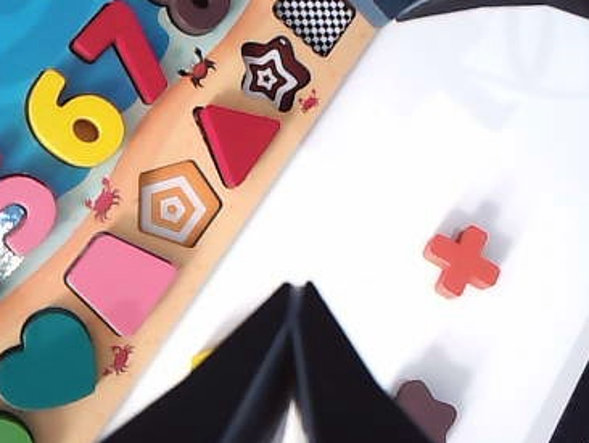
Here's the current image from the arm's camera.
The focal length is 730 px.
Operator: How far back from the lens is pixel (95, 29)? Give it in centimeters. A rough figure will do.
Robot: Around 31 cm
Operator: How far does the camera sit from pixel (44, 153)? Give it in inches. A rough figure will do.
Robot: Around 12 in
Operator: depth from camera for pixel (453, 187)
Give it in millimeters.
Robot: Around 365 mm
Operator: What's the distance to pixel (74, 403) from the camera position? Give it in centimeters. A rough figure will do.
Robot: Around 30 cm
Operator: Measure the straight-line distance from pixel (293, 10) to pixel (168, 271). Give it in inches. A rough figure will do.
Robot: Around 6 in
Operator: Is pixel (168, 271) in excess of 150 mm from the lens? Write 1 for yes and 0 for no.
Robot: 1
